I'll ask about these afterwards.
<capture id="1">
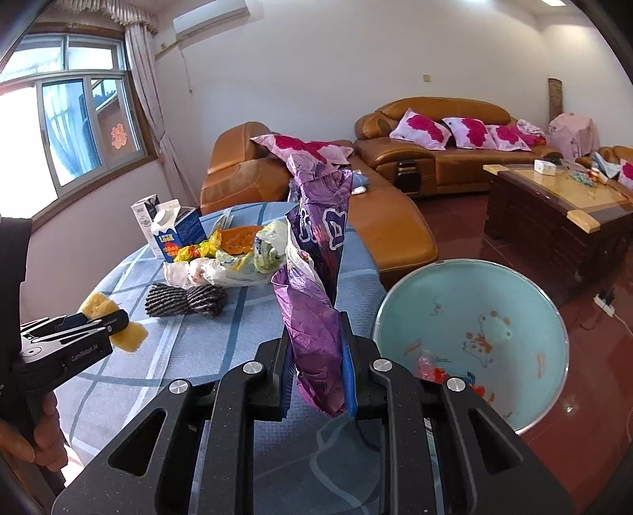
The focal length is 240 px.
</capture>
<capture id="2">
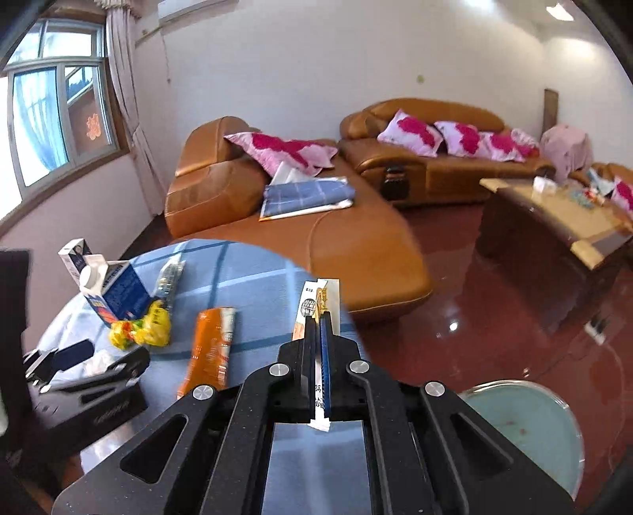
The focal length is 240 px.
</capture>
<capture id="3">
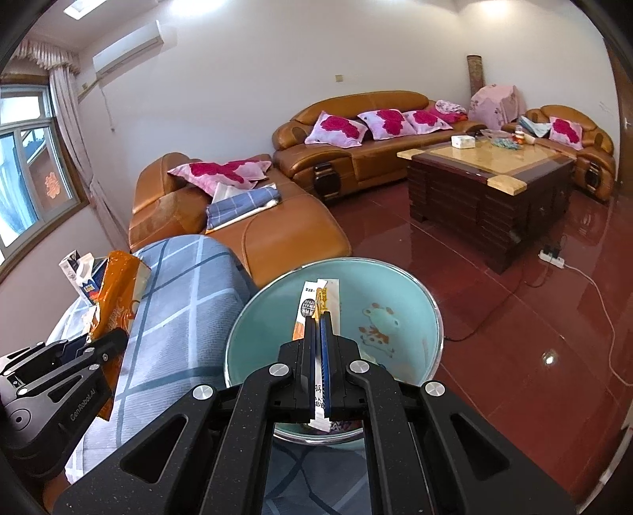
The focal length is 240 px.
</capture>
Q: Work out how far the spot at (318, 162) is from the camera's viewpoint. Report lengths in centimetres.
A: 172 centimeters
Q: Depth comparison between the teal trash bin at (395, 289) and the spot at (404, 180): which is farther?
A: the spot at (404, 180)
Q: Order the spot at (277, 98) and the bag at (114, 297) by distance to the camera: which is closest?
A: the bag at (114, 297)
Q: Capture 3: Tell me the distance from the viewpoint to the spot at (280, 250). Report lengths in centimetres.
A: 85 centimeters
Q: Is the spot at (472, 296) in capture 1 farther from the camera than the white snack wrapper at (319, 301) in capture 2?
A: yes
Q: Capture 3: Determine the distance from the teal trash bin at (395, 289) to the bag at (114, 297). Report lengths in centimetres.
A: 29 centimeters
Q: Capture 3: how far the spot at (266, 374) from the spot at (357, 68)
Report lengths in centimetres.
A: 319 centimeters
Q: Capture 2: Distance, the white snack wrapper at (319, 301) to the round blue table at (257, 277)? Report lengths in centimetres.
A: 20 centimeters
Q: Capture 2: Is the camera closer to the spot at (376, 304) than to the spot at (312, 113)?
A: yes
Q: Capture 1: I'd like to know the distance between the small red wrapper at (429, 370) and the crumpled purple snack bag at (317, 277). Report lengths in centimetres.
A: 29 centimeters
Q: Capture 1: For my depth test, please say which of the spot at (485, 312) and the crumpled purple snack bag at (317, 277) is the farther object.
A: the spot at (485, 312)
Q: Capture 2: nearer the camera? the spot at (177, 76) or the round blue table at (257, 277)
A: the round blue table at (257, 277)
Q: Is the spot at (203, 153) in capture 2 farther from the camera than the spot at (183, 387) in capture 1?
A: yes
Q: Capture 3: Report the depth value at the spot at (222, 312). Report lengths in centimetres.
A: 26 centimeters
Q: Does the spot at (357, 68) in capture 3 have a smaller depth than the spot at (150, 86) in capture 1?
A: no
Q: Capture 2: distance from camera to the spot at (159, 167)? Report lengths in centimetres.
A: 207 centimeters
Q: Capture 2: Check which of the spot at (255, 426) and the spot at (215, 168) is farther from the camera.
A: the spot at (215, 168)
